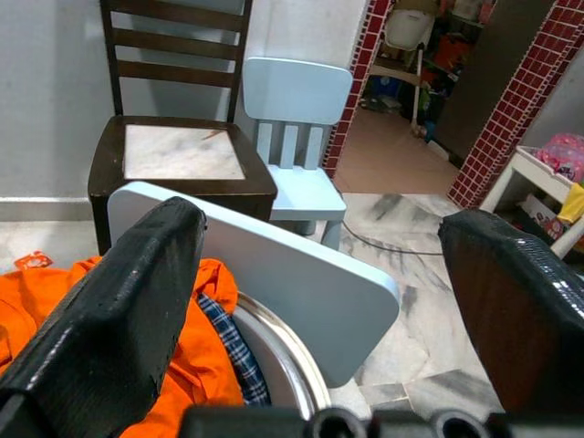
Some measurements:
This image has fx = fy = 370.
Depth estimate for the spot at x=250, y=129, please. 1228mm
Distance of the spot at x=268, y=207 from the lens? 904mm
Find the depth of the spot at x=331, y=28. 1151mm
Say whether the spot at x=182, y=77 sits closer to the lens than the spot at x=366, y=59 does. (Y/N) Y
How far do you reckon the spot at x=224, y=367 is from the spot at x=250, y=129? 969mm
